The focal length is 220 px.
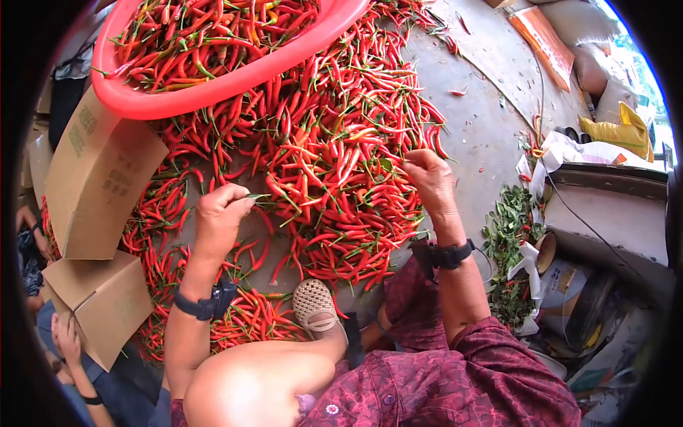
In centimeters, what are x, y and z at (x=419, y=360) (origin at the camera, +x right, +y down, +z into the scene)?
(8.8, 17.8, 22.5)

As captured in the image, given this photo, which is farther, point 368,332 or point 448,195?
point 368,332

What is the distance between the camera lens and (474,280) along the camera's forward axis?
30.2cm

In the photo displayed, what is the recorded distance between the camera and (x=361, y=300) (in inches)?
19.90

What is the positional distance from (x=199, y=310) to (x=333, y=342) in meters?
0.275

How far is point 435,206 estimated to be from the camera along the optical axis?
12.48 inches

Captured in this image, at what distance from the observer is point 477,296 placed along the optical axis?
0.293 m

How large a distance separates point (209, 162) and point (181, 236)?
195mm

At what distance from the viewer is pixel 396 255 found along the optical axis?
506 millimetres

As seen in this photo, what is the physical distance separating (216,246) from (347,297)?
34.3cm

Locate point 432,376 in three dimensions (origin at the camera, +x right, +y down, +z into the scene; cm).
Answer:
(9.3, 17.4, 18.4)

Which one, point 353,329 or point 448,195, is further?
point 353,329

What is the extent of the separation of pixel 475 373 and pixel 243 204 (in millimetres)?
376

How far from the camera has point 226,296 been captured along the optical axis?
0.949 feet

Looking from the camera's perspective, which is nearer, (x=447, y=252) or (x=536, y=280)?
(x=447, y=252)

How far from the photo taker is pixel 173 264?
0.423 meters

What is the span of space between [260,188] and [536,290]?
0.895m

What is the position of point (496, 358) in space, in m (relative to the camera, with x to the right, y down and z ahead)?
(0.184, 0.174, 0.185)

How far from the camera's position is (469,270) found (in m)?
0.303

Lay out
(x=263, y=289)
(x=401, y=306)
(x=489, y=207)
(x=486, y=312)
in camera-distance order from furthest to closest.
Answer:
(x=489, y=207), (x=263, y=289), (x=401, y=306), (x=486, y=312)

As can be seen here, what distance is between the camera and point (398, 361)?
0.753ft

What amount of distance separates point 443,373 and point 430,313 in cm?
22.1

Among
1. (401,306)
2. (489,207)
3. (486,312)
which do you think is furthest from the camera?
(489,207)
